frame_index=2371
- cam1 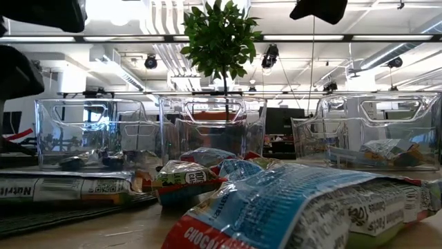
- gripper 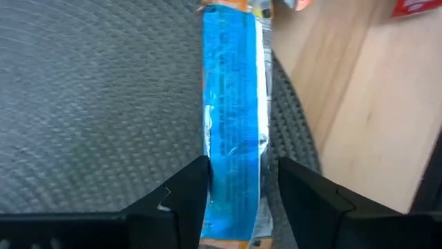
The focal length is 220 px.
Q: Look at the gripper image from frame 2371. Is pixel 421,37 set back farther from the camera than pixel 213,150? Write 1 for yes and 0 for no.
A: 1
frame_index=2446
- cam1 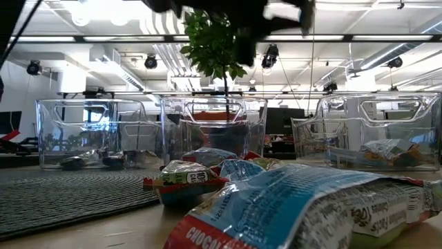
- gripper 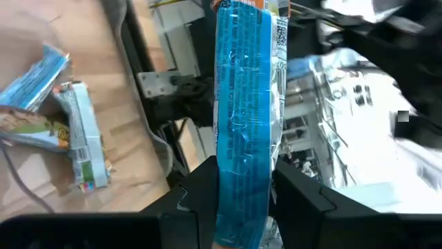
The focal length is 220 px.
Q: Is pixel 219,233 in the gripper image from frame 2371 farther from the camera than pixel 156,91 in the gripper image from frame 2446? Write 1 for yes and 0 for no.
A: 0
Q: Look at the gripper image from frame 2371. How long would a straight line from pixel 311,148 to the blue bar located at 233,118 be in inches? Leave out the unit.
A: 2.0
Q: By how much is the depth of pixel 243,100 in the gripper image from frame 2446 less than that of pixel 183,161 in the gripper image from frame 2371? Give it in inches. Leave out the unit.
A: 0.8
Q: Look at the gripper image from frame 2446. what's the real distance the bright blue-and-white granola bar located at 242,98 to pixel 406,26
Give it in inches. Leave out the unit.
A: 8.2
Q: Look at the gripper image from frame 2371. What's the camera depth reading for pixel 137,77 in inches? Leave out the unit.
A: 4.5
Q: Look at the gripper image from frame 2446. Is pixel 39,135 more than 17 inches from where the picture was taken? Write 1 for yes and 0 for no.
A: 0
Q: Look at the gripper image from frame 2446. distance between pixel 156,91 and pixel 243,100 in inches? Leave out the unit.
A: 15.2
